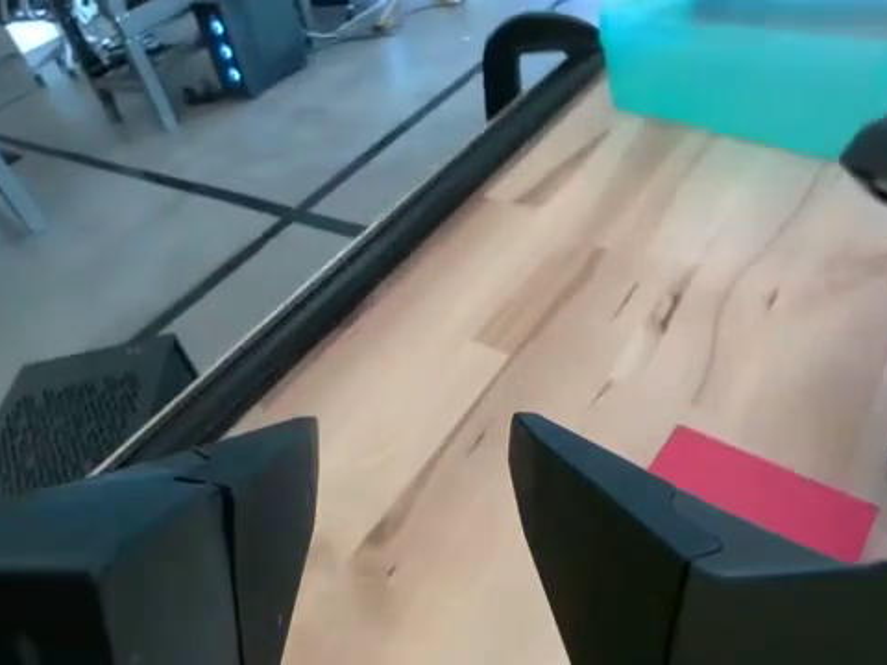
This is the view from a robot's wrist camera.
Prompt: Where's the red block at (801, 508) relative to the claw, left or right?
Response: Right

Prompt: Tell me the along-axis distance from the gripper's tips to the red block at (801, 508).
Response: 0.061 m

